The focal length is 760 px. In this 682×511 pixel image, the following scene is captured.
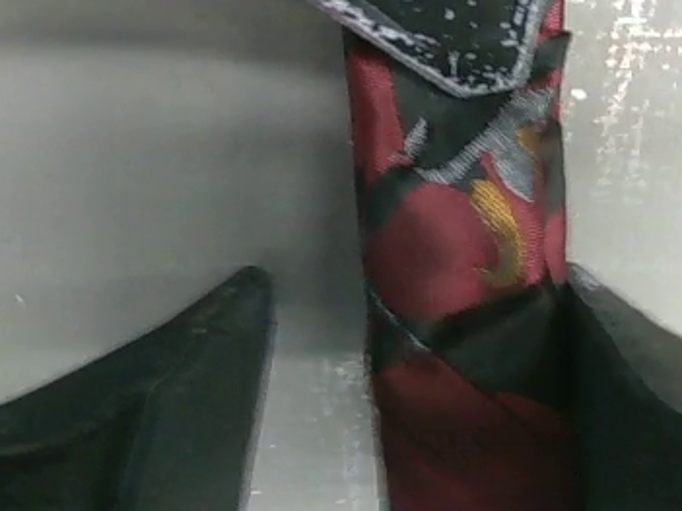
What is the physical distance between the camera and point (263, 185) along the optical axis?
148mm

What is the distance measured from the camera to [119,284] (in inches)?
6.18

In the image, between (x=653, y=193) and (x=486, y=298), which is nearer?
(x=486, y=298)

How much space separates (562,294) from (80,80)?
95 millimetres

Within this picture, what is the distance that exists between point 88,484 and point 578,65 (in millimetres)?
107

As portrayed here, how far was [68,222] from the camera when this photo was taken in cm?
15.3

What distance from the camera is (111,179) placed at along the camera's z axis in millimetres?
149

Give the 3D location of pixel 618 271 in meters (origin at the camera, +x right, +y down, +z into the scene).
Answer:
(0.056, 0.003, 0.149)

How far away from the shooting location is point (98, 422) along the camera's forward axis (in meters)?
0.079

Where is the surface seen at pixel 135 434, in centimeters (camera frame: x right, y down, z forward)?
(-2.1, 1.8, 8.2)

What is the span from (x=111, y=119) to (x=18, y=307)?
4.5 centimetres

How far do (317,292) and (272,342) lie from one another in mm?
15

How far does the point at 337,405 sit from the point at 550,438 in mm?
55

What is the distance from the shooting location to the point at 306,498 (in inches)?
6.80

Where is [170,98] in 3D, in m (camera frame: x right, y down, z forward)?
(-0.032, -0.030, 0.143)

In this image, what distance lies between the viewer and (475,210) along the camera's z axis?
11.3 cm

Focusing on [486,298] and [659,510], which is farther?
[486,298]

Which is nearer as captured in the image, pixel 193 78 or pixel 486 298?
pixel 486 298

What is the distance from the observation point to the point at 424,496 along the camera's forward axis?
12.6 cm

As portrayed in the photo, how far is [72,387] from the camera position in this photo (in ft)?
0.302

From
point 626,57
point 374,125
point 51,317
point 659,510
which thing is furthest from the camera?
point 51,317

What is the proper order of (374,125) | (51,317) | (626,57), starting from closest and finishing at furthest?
(374,125) → (626,57) → (51,317)

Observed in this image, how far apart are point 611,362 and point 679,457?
0.026 m
